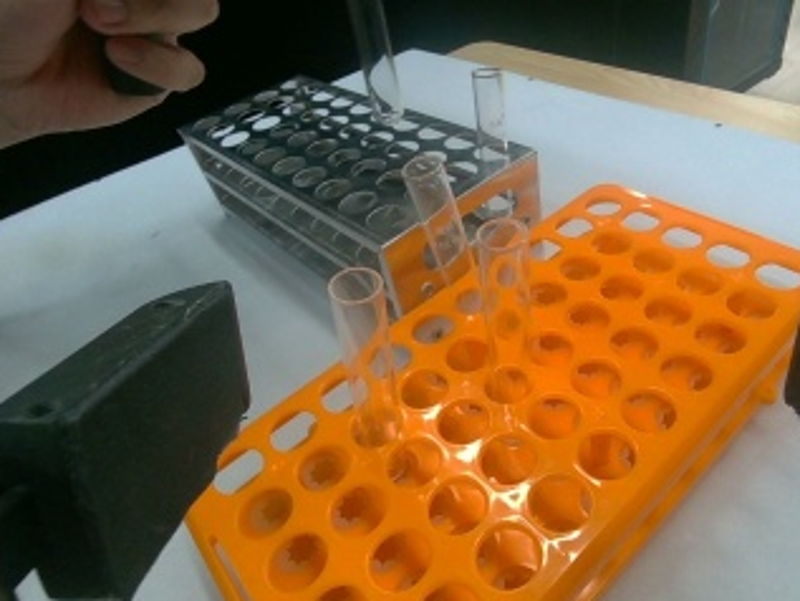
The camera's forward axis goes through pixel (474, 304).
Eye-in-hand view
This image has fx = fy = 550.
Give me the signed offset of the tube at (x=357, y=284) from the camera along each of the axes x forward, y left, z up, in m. (0.155, 0.033, 0.006)
